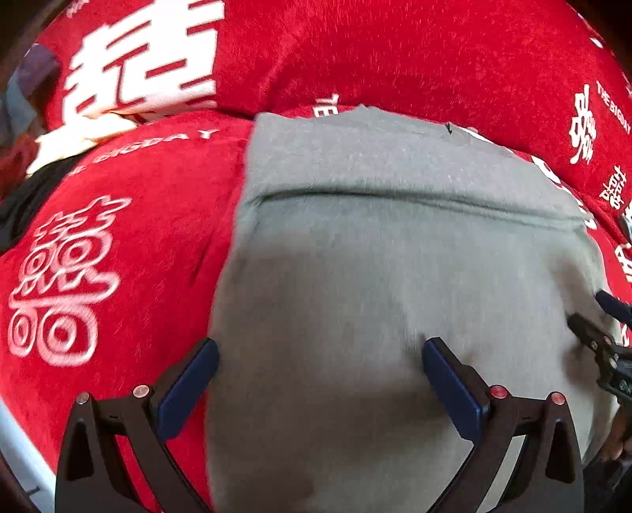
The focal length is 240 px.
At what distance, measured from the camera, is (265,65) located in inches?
9.62

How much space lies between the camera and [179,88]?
0.243 m

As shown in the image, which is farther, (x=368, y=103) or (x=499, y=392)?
(x=368, y=103)

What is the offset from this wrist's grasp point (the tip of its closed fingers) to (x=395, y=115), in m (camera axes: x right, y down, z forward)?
(0.109, -0.249, 0.147)

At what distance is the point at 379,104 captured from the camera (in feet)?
0.915

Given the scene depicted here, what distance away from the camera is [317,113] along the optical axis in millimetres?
286

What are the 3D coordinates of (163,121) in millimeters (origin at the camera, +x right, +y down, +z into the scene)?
(-235, -226, 266)

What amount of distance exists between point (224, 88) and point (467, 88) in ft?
1.152

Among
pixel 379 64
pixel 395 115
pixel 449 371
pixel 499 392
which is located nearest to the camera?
pixel 499 392

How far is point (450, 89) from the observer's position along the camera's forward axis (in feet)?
0.777

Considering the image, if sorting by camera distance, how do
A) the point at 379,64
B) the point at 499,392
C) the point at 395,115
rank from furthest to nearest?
the point at 395,115 → the point at 379,64 → the point at 499,392

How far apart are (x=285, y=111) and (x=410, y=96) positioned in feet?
0.595

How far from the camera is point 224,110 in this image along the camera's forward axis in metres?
0.283

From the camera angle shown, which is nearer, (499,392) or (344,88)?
(499,392)

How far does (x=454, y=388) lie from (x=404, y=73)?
13.84 inches

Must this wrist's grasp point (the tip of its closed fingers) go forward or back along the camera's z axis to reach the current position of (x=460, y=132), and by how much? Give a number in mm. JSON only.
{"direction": "forward", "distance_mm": 144}

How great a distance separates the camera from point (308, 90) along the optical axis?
269mm

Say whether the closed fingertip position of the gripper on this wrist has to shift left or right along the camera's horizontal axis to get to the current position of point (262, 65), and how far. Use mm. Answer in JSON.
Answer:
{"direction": "left", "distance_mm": 76}

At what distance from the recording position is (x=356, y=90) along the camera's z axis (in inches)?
10.41

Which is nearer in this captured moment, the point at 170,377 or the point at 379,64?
the point at 170,377

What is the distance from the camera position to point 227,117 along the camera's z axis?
28.9 cm

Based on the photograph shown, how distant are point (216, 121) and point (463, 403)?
0.385m

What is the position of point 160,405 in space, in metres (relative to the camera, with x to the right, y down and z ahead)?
(-0.053, 0.046, 0.060)

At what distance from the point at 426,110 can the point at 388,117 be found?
6.9 cm

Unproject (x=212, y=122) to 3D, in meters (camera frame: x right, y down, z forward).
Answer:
(-0.147, -0.206, 0.272)

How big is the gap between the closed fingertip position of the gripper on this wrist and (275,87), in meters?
0.321

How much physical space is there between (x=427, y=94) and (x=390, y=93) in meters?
0.056
